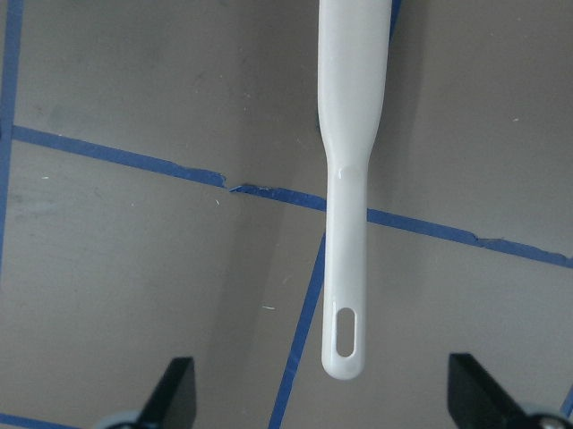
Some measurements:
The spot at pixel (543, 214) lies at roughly 308 mm from the camera.
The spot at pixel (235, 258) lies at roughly 313 mm from the camera.
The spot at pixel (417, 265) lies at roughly 317 mm from the camera.
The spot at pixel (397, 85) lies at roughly 283 mm from the camera.
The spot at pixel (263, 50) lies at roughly 276 mm from the camera.
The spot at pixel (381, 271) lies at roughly 318 mm from the camera.
